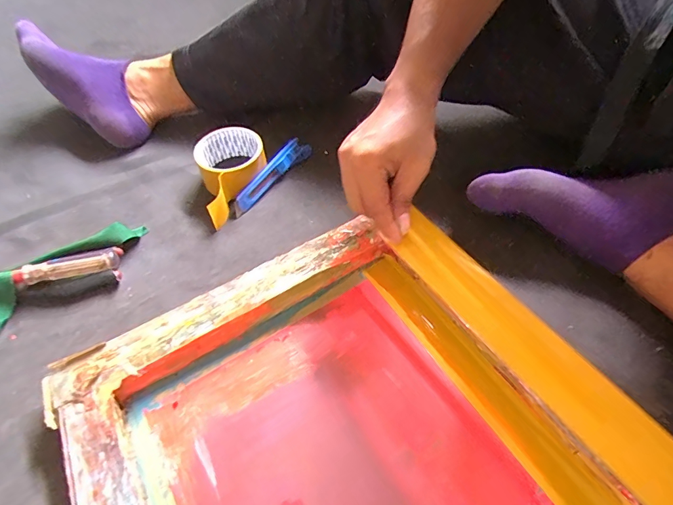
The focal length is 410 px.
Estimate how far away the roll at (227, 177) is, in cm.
51.8
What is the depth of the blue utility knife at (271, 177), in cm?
52.5
